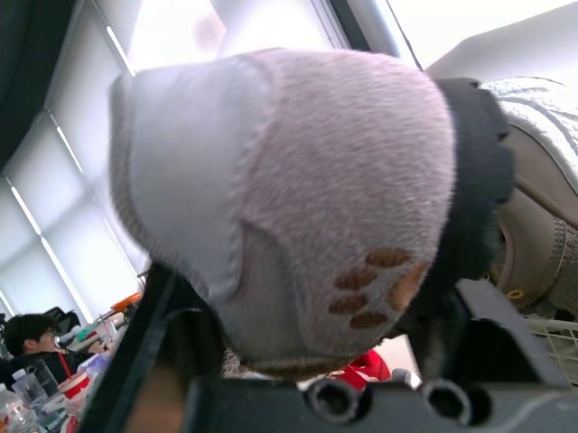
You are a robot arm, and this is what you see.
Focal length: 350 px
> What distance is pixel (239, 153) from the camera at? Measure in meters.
about 0.064 m
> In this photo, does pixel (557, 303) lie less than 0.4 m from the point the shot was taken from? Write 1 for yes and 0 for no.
1
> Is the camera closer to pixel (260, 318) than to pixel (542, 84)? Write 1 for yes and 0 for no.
1
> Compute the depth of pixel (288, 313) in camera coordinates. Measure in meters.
about 0.061 m
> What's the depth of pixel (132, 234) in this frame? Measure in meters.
about 0.069 m
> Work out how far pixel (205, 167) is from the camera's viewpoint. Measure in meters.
about 0.066 m
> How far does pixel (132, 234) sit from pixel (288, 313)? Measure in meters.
about 0.034 m
